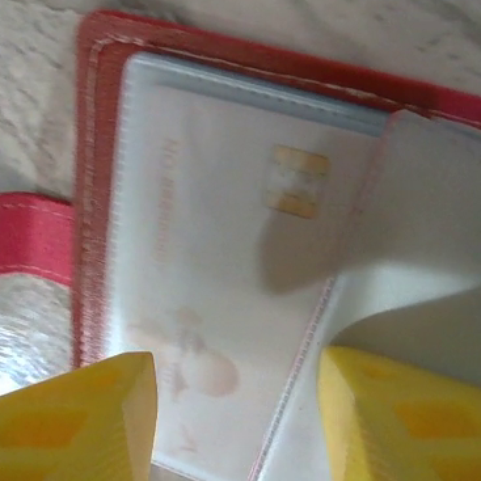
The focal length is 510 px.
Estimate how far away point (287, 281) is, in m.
0.089
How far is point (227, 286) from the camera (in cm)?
9.4
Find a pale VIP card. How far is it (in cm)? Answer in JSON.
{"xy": [233, 199], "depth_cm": 8.7}
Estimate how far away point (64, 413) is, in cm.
7.1
